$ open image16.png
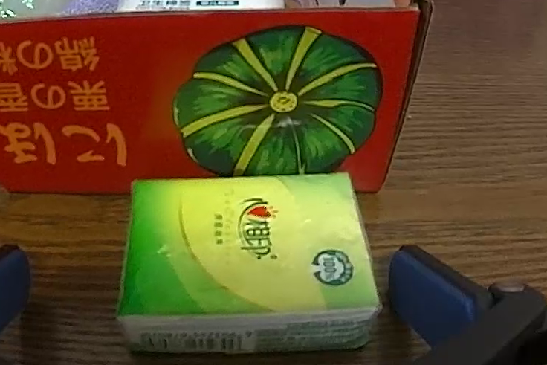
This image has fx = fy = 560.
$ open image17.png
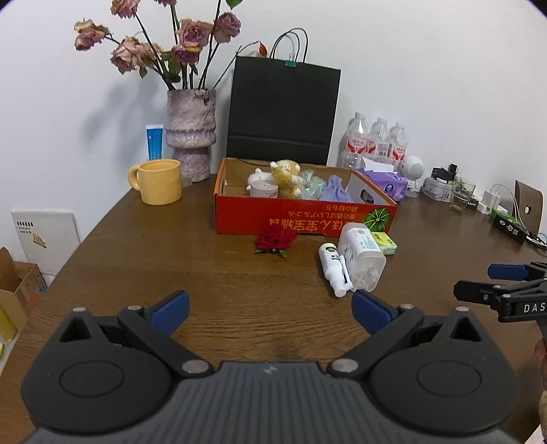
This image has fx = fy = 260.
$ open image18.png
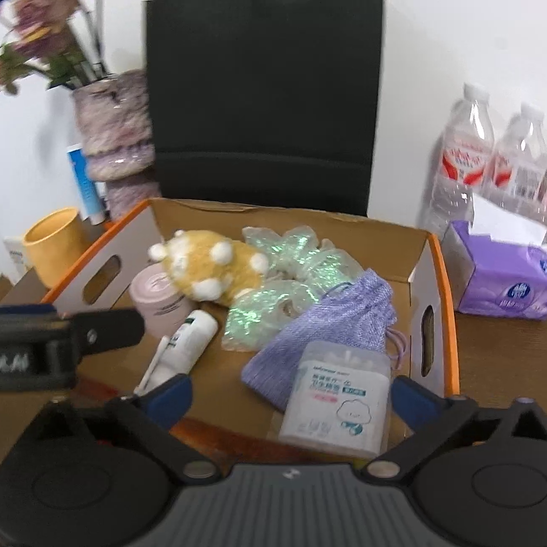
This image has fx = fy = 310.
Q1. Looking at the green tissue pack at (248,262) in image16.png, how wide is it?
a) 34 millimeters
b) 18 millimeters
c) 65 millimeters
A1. c

